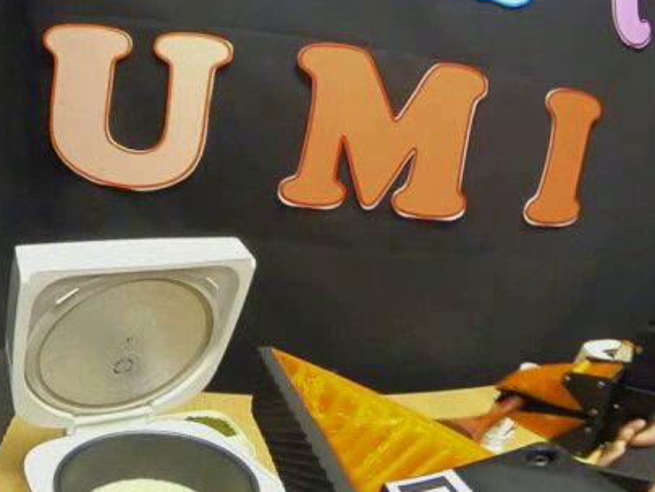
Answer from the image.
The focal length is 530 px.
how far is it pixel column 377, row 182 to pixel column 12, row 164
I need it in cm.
67 centimeters
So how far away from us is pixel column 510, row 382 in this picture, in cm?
43 centimeters
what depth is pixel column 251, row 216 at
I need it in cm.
90 centimeters
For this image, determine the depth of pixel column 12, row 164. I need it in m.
0.79 meters
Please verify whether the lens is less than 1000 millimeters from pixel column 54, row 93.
yes
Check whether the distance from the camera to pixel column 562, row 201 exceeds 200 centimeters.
no
